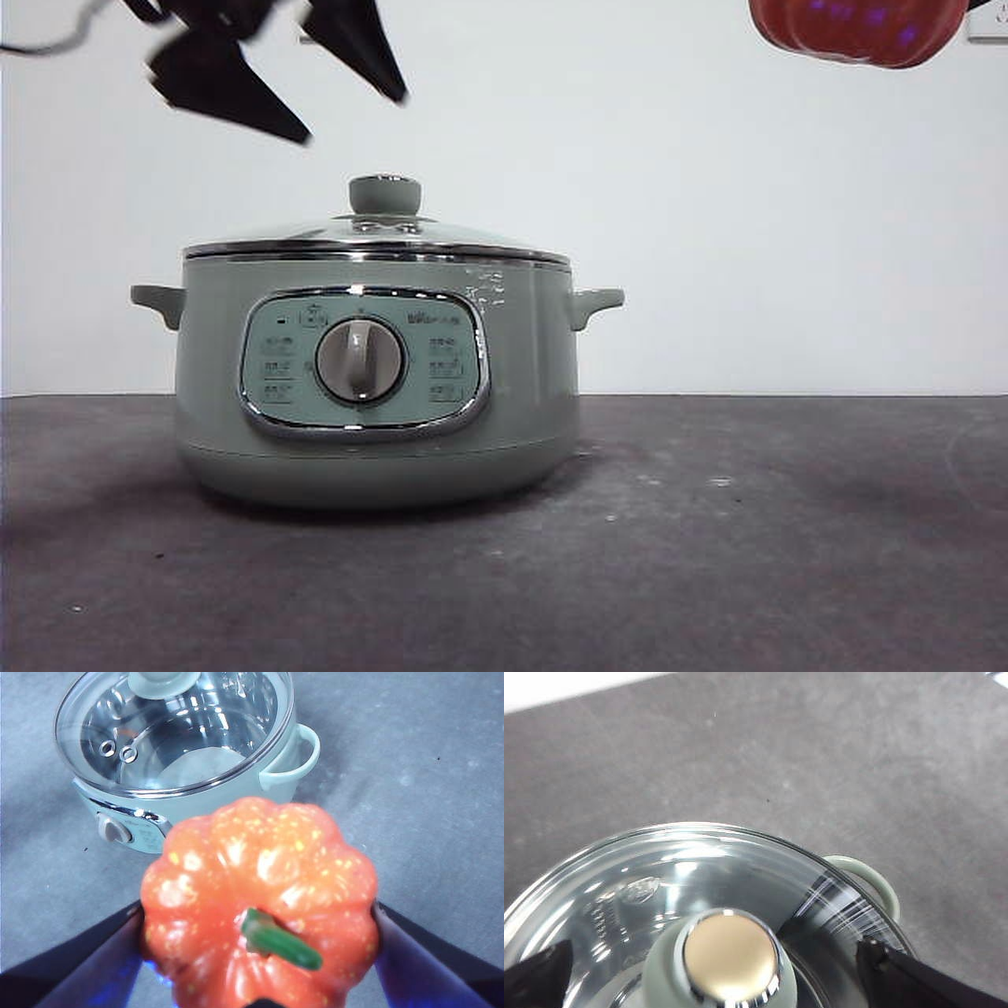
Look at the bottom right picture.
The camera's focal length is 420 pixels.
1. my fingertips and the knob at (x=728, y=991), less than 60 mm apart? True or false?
True
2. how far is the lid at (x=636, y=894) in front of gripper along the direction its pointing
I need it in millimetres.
141 mm or so.
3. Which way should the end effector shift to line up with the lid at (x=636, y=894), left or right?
It's left for the lid at (x=636, y=894).
